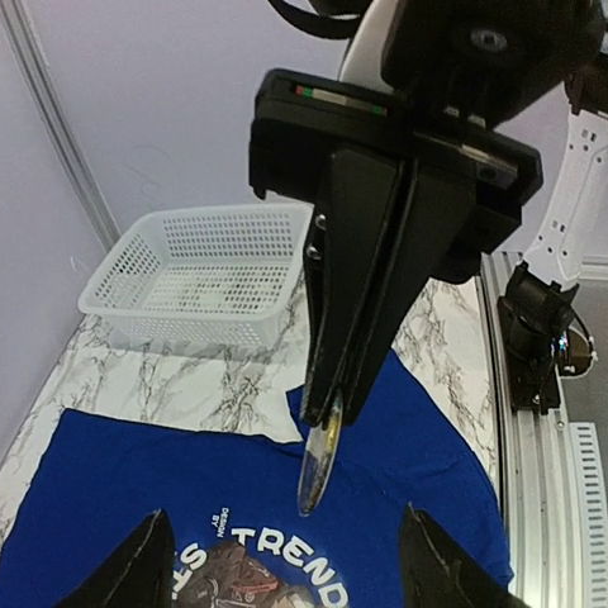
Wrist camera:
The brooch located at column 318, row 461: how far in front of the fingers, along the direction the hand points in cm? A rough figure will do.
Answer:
Still 2 centimetres.
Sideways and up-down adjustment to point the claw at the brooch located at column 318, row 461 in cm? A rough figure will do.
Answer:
Move 1 centimetre to the right and 0 centimetres up to align with the brooch located at column 318, row 461.
